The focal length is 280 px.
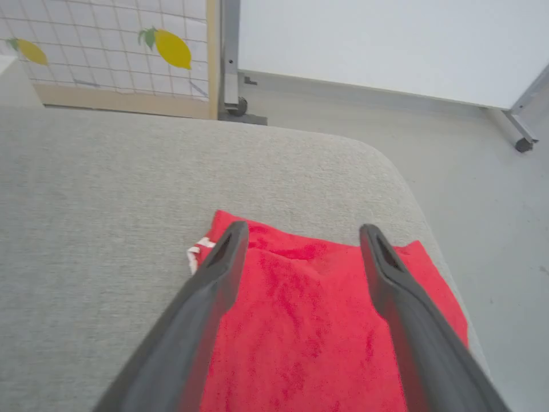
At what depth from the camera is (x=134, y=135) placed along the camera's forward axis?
30.1cm

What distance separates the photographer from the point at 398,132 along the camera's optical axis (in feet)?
3.341

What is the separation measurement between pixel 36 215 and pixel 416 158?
1027 mm

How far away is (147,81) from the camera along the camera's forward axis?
759mm

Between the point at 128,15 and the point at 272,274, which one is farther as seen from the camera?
the point at 128,15

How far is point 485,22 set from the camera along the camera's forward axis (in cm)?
81.4

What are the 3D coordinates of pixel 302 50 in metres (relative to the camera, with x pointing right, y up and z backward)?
(0.089, 0.478, -0.858)

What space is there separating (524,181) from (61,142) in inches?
52.69

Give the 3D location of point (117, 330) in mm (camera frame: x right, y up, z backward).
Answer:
(-101, -81, -188)

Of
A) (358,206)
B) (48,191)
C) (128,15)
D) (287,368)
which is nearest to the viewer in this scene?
(287,368)

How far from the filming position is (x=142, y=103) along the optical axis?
2.661 ft

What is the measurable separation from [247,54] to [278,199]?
740mm

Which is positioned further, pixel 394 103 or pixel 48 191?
pixel 394 103

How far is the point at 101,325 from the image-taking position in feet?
0.616

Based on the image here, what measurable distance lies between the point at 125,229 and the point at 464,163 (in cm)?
112.6

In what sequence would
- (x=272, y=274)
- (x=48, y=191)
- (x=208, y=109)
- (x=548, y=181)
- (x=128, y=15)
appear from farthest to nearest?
(x=548, y=181) > (x=208, y=109) > (x=128, y=15) > (x=48, y=191) > (x=272, y=274)

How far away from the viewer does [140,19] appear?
25.08 inches

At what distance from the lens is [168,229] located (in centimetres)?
23.8

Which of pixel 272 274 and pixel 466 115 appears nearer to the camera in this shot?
pixel 272 274

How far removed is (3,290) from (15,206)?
0.231ft

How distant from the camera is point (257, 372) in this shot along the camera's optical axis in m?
0.162

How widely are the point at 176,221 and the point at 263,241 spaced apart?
0.075 meters

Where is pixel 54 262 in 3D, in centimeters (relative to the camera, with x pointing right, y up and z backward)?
(-15.4, -4.0, -20.6)
